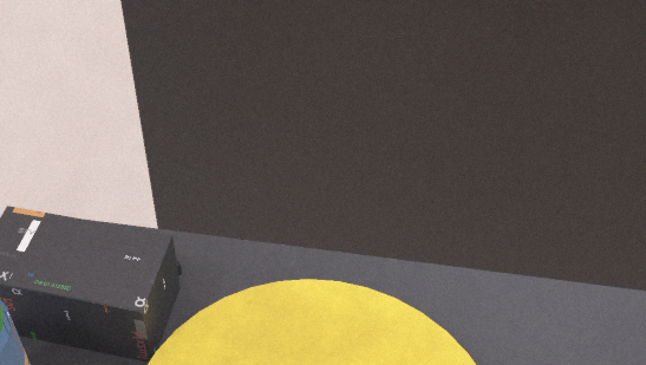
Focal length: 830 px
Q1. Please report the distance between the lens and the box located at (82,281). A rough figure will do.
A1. 57 cm.

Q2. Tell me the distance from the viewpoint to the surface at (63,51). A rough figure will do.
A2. Roughly 226 cm.

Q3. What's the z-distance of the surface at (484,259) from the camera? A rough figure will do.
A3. 112 cm from the camera.

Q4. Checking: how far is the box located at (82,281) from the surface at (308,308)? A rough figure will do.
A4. Best guess: 17 cm.

